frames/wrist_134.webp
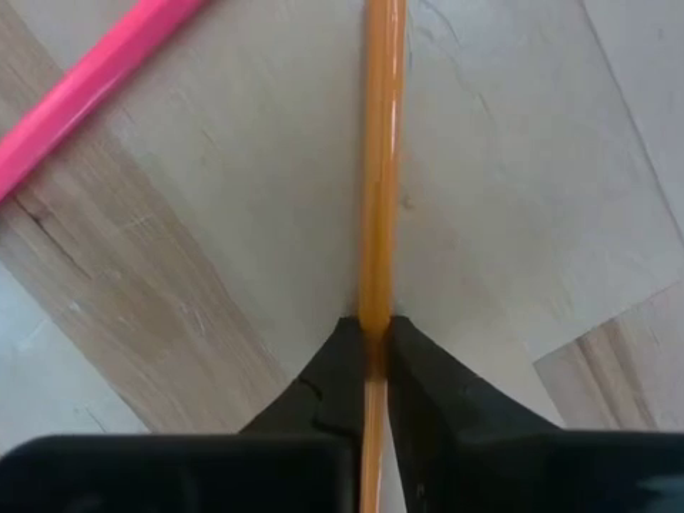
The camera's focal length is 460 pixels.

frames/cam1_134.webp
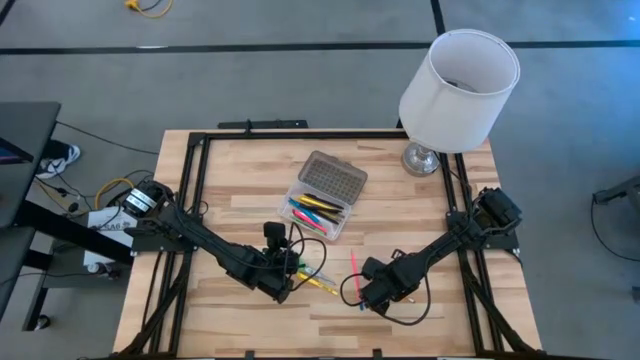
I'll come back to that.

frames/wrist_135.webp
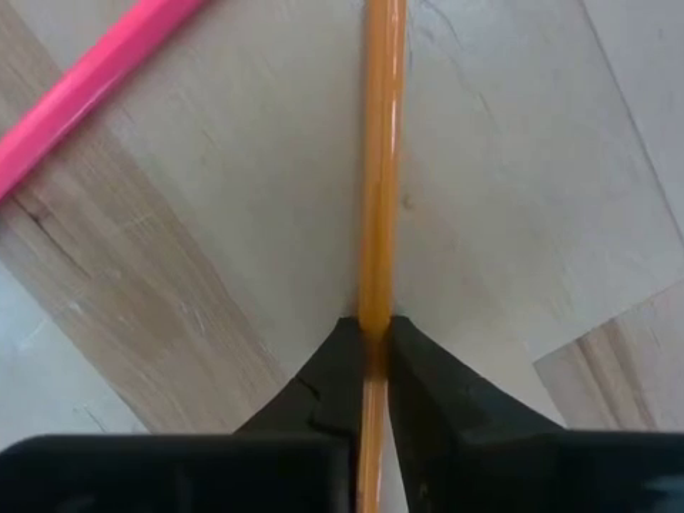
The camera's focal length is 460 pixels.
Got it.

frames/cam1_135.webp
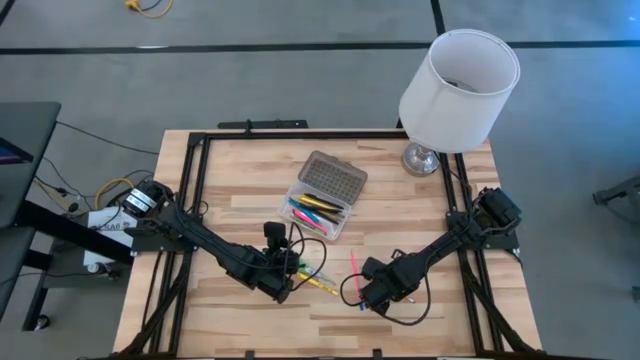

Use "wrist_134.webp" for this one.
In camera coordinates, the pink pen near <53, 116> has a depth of 7.9 centimeters.
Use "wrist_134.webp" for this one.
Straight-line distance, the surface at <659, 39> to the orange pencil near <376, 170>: 5.5 centimeters.
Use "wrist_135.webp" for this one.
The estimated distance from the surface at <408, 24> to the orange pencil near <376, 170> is 2.5 centimeters.
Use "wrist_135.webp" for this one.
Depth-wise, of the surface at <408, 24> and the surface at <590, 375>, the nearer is the surface at <408, 24>.
